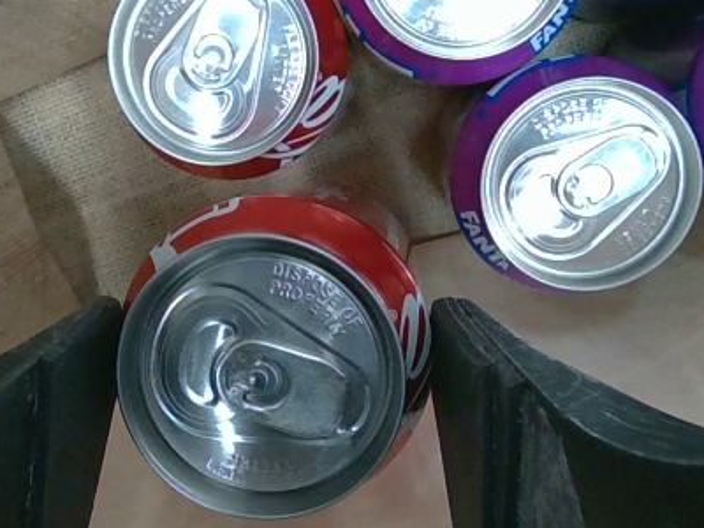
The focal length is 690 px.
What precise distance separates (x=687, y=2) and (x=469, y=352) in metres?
0.142

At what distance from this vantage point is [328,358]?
12.6cm

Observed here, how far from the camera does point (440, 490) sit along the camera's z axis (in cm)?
18.5

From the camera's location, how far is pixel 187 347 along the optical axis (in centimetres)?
12.6

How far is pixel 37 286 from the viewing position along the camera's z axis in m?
0.229

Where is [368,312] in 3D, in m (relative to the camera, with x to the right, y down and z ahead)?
(0.003, 0.009, 0.126)

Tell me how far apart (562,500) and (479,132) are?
0.116m

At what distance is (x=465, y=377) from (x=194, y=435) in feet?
0.165

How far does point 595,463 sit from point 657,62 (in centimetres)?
17.1

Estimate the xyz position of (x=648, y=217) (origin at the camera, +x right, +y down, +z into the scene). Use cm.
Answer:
(7.4, -1.2, 17.5)

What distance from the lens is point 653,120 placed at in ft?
0.555

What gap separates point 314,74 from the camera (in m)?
0.173

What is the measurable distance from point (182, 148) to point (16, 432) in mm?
107

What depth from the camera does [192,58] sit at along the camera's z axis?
0.169m

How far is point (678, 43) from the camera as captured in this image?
0.196 metres

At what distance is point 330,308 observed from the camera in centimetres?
12.5

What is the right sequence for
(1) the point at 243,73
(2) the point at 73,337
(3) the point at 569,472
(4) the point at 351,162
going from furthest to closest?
(4) the point at 351,162, (1) the point at 243,73, (2) the point at 73,337, (3) the point at 569,472

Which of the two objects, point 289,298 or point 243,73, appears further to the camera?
point 243,73

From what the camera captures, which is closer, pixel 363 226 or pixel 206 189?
pixel 363 226

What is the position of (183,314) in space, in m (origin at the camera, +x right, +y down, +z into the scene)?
(-0.031, 0.009, 0.125)

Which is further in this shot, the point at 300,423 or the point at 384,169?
the point at 384,169

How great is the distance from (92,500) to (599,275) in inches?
5.15

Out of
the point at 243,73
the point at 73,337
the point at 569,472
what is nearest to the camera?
the point at 569,472
